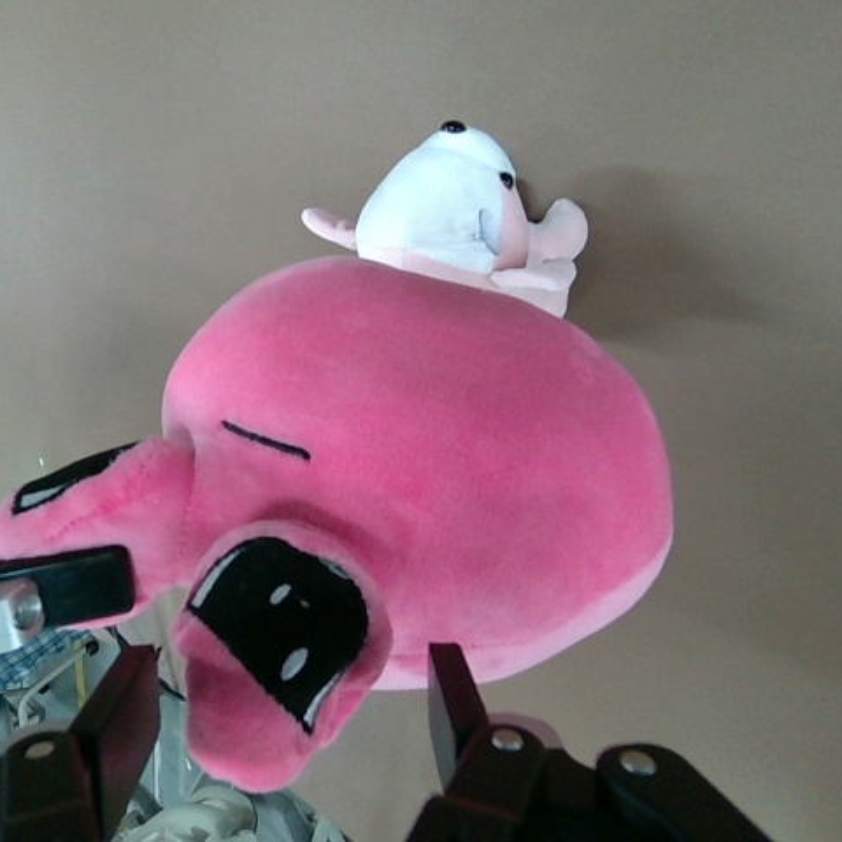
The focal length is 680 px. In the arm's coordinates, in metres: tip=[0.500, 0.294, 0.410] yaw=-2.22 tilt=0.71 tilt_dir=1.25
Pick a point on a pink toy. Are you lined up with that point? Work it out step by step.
Pink toy: at (399, 463)
Going straight down, the gripper lands at: (291, 670)
Gap right in the picture ~ 0.013 m
Gap up in the picture ~ 0.049 m
Picture right, in the arm's axes = (cos(yaw), sin(yaw)) = (cos(-2.22), sin(-2.22)) = (-0.605, -0.797)
Picture up, in the arm's axes = (-sin(yaw), cos(yaw)) = (0.797, -0.605)
Move = gap right * picture right + gap up * picture up = 0.013 * (-0.605, -0.797) + 0.049 * (0.797, -0.605) = (0.031, -0.040) m
Goal = tip + move = (0.500, 0.294) + (0.031, -0.040) = (0.531, 0.254) m
Distance to move = sqrt(0.031**2 + (-0.040)**2) = 0.051 m
Lined up (within 0.02 m)? 0.051 >= 0.02, so no
